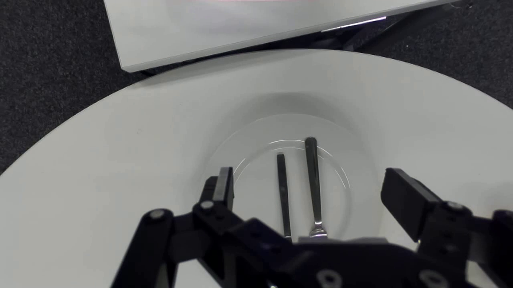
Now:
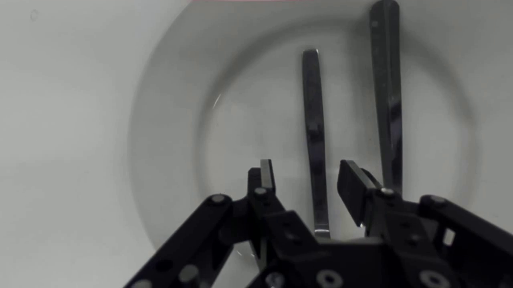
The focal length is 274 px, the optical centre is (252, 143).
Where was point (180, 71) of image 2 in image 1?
[221, 165]
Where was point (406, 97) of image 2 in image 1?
[323, 175]
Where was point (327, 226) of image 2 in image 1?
[290, 236]
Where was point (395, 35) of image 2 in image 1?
[316, 152]
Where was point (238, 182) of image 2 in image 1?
[247, 216]
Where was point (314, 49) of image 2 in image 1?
[283, 154]
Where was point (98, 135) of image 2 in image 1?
[171, 193]
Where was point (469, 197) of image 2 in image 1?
[350, 219]
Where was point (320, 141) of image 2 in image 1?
[286, 195]
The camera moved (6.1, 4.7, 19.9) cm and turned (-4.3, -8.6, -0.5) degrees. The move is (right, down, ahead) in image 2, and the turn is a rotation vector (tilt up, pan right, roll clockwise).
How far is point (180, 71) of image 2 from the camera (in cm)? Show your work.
In image 1: (221, 165)
Lens distortion: small
Corrected for the turn = (221, 165) rotated by (4.3, 8.6, 0.5) degrees = (262, 144)
Parallax in x = 262 - 180 = 82 px
Pixels from centre = 262 - 252 = 10 px
Depth = (focal length * move right - pixels from centre * move ahead) / parallax = (274 * 6.1 - 10 * 19.9) / 82 = (1671.4 - 199) / 82 = 1472.4 / 82 = 18.0 cm
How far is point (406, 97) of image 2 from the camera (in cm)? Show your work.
In image 1: (323, 175)
Lens distortion: small
Corrected for the turn = (323, 175) rotated by (4.3, 8.6, 0.5) degrees = (368, 156)
Parallax in y = 156 - 97 = 59 px
Pixels from centre = 156 - 143 = 13 px
Depth = (focal length * move down - pixels from centre * move ahead) / parallax = (274 * 4.7 - 13 * 19.9) / 59 = (1287.8 - 258.7) / 59 = 1029.1 / 59 = 17.4 cm
